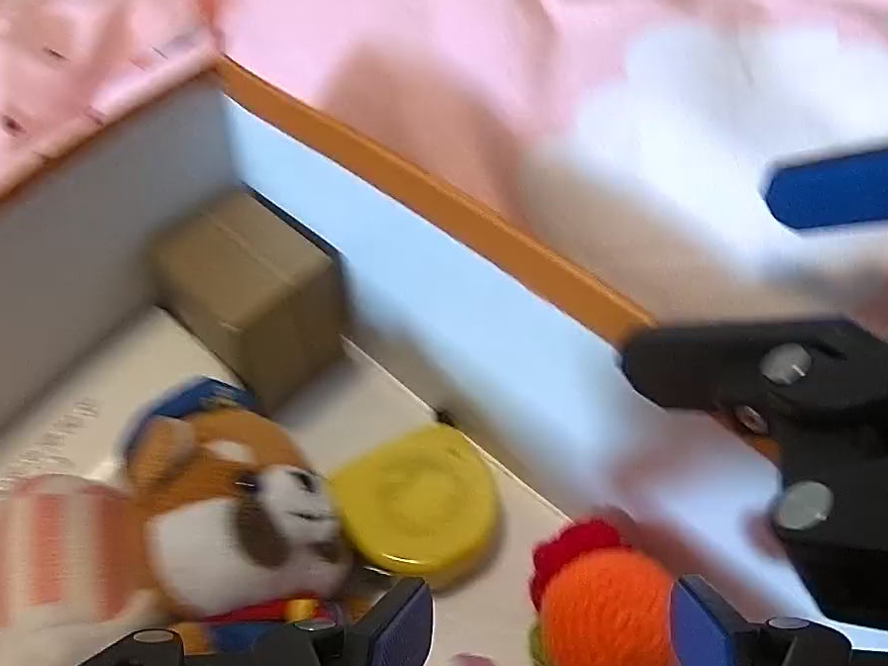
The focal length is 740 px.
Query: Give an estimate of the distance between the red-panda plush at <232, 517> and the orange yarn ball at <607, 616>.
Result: 4 inches
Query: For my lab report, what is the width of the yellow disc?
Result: 2 inches
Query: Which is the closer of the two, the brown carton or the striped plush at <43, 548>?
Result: the striped plush
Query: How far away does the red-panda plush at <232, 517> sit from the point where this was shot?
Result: 7 inches
